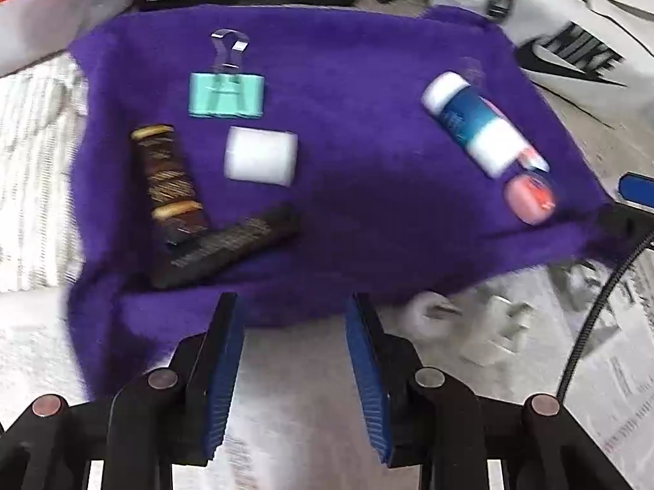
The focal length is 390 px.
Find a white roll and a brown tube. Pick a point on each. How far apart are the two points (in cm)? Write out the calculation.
White roll: at (263, 156), depth: about 19.7 cm
Brown tube: at (167, 177), depth: about 19.8 cm
Offset in the image plane: about 5.2 cm
Depth offset = 19.8 - 19.7 = 0.1 cm
Total distance = sqrt(offset in the image plane^2 + depth offset^2) = sqrt(5.2^2 + 0.1^2) = 5.2 cm
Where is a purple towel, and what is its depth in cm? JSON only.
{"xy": [365, 222], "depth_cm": 21.5}
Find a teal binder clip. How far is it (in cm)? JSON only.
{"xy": [228, 94], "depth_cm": 23.3}
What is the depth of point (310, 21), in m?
0.270
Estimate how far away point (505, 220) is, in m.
0.234
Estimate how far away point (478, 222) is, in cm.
22.9
